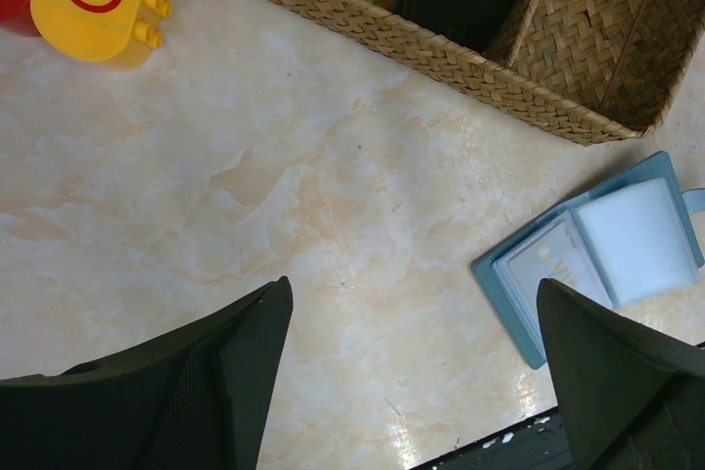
[INFO] hand lateral shift for the brown woven divided tray @ 580,68 (centimeters; count right as positive): 11.3
[INFO] axial distance tip to the brown woven divided tray @ 580,68 (centimeters): 18.8
